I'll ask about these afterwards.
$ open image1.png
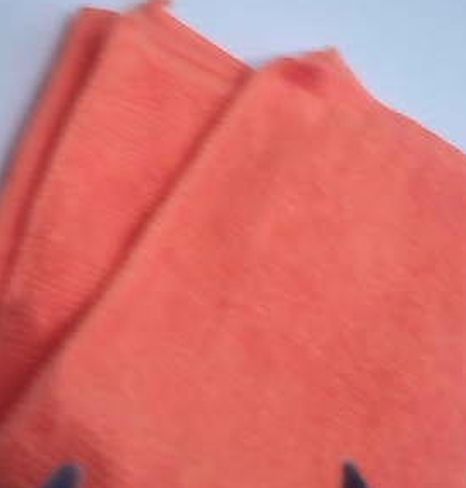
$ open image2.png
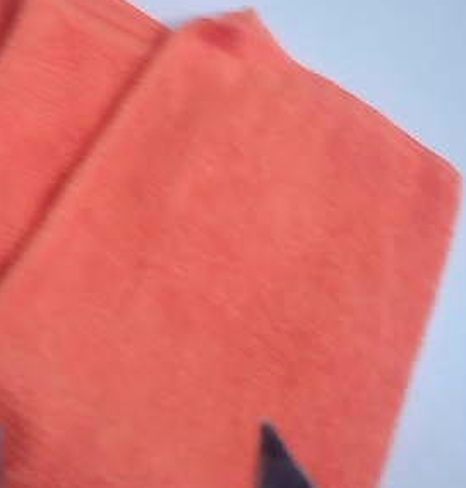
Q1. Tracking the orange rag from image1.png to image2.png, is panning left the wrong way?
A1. no

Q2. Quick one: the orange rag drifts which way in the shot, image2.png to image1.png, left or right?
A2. right

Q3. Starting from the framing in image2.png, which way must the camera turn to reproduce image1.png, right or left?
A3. left

